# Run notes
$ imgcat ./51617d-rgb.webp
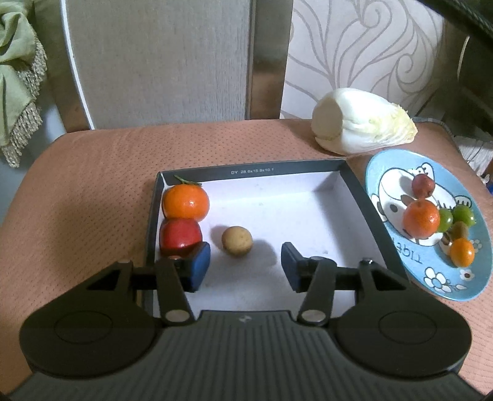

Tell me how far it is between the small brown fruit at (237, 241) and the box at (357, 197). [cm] 10.9 cm.
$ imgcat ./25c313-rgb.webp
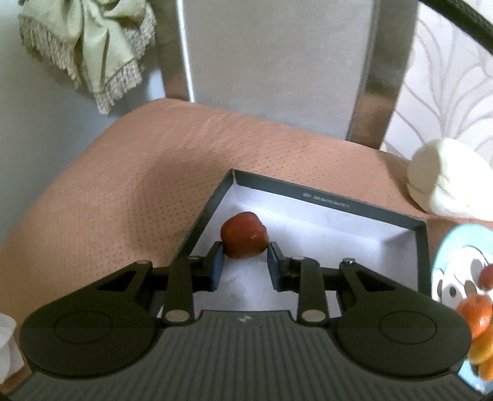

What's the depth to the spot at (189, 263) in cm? 9.6 cm.
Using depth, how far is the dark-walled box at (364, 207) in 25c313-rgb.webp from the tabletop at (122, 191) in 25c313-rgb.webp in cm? 23.0 cm.
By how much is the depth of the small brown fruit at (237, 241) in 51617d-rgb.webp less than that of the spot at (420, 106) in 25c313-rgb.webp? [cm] 11.6 cm.
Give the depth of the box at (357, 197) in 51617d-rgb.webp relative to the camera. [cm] 18.4 cm.
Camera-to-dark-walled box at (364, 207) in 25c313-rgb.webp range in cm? 15.9 cm.
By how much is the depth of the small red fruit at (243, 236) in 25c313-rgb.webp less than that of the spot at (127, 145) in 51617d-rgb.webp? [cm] 12.7 cm.
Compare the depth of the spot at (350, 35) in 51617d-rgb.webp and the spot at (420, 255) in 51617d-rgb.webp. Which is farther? The spot at (350, 35) in 51617d-rgb.webp.
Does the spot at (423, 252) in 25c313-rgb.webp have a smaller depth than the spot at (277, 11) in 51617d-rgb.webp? Yes.
